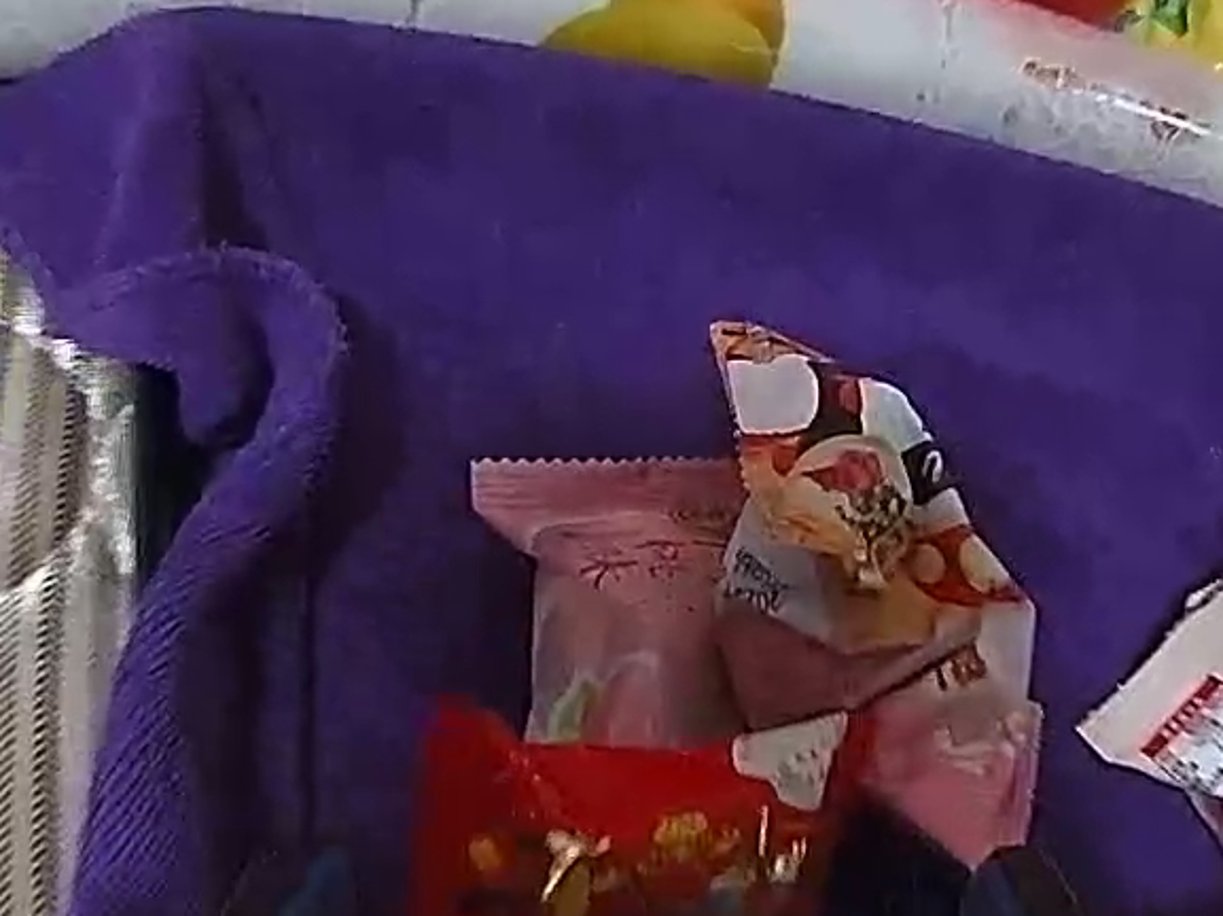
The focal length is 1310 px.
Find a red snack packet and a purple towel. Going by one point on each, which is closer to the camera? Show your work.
Red snack packet: at (588, 878), depth ≈ 16.9 cm
Purple towel: at (386, 255), depth ≈ 24.9 cm
Compare the depths: 16.9 < 24.9
Closer: red snack packet
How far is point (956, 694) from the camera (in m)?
0.199
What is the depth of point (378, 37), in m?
0.238
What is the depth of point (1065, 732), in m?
0.263
